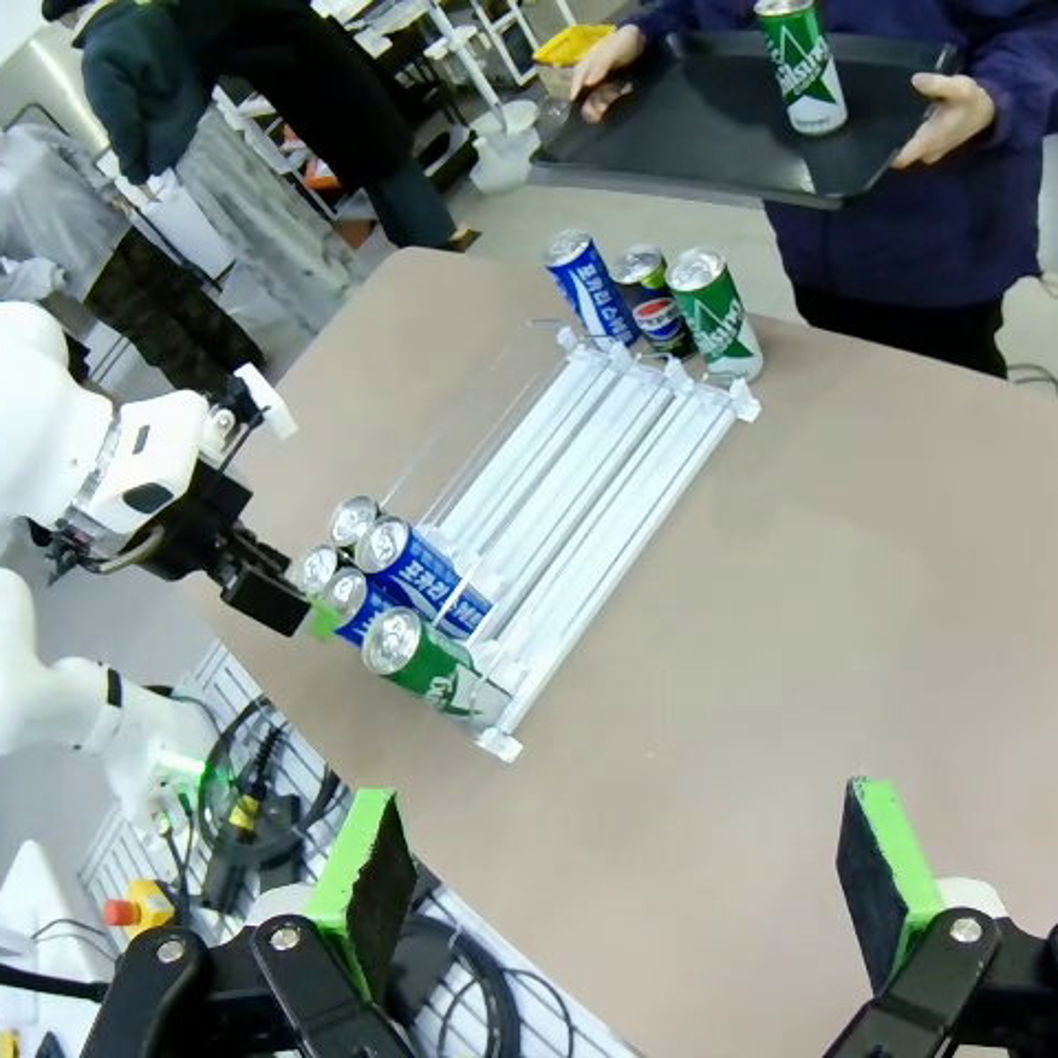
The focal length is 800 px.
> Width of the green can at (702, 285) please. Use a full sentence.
The physical width of the green can at (702, 285) comes out to 4.8 cm.
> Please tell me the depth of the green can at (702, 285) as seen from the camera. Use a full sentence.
The green can at (702, 285) has a depth from the camera of 63.4 cm.
